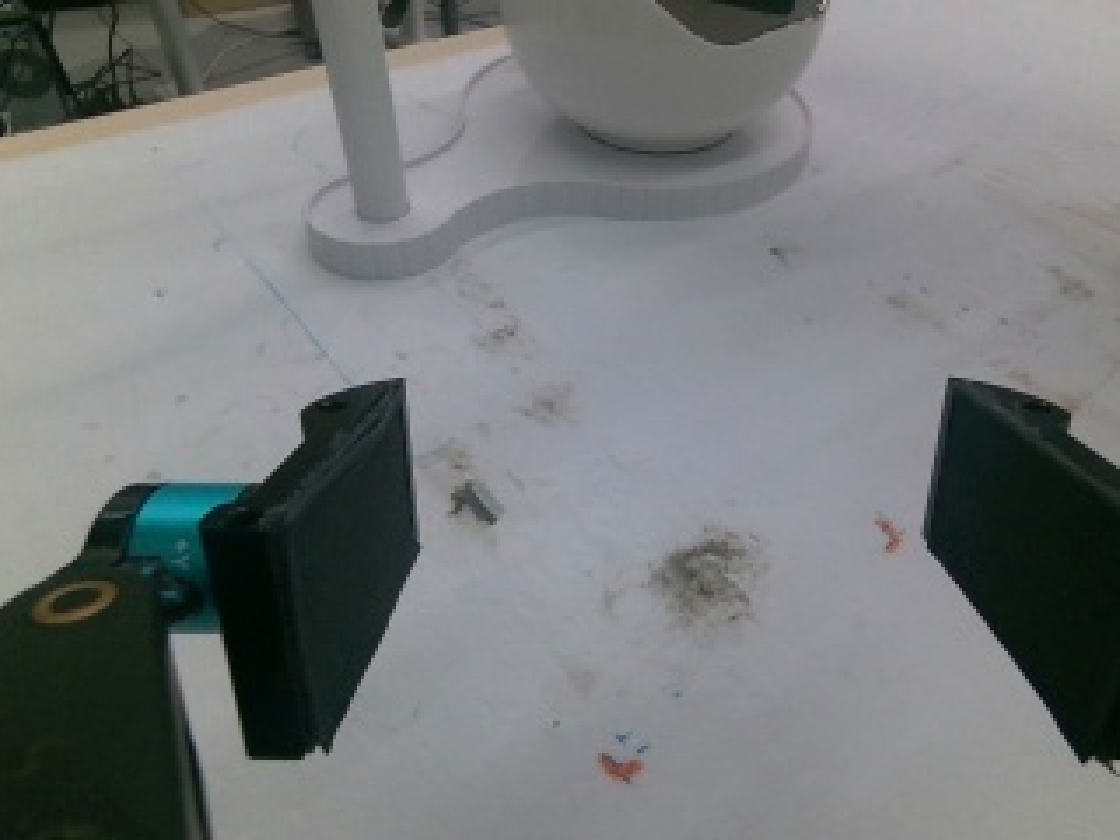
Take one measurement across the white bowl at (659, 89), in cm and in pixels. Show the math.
Real size ≈ 11.0 cm
Edges: (526, 75), (796, 75)
Apparent size = 796 - 526 = 270 px
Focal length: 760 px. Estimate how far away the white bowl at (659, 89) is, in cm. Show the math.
Distance from the camera = focal length · real size / apparent size = 760 · 11.0 / 270 = 31.0 cm
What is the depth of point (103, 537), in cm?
7.8
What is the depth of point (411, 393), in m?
0.25
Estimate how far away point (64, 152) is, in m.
0.34
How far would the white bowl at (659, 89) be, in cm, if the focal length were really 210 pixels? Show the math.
Distance from the camera = focal length · real size / apparent size = 210 · 11.0 / 270 = 8.6 cm
